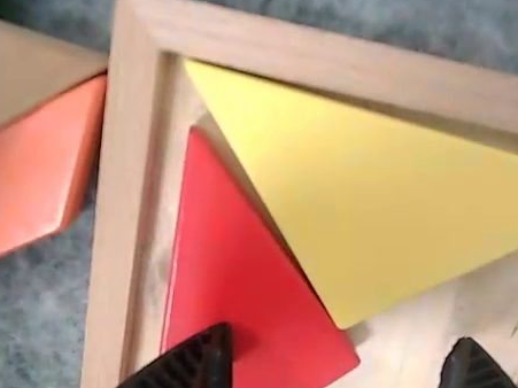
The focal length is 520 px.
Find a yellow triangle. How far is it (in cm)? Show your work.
Position in the image: (388, 207)
Opposite edges: (349, 325), (409, 123)
Size in the image = √((409 − 349)² + (325 − 123)²) = 211 px
True size ≈ 5.0 cm
Distance from the camera = focal length × true size ÷ size in the image = 520 × 5.0 ÷ 211 = 12.3 cm
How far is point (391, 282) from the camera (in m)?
0.125
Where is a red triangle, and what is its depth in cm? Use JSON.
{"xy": [232, 276], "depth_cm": 12.8}
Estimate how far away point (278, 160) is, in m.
0.115
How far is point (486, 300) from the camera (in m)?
0.129
